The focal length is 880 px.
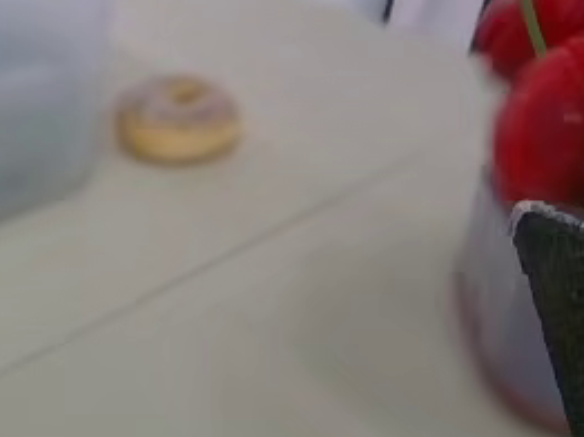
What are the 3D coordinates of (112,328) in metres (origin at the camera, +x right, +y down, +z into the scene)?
(-0.084, 0.052, 0.408)

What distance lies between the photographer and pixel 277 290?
46.2 cm

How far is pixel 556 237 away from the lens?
10.0 cm

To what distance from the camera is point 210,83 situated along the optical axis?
0.592 metres

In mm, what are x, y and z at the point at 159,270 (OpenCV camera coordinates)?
(-69, 27, 455)

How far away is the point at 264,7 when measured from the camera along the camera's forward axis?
2.773ft

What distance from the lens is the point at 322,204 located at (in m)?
0.543

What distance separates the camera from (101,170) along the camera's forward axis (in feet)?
1.757

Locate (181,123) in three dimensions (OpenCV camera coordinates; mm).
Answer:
(-70, -60, 550)

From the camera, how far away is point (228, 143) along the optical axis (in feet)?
1.887

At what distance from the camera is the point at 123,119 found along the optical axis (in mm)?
557

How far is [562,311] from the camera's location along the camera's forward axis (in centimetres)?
9.9
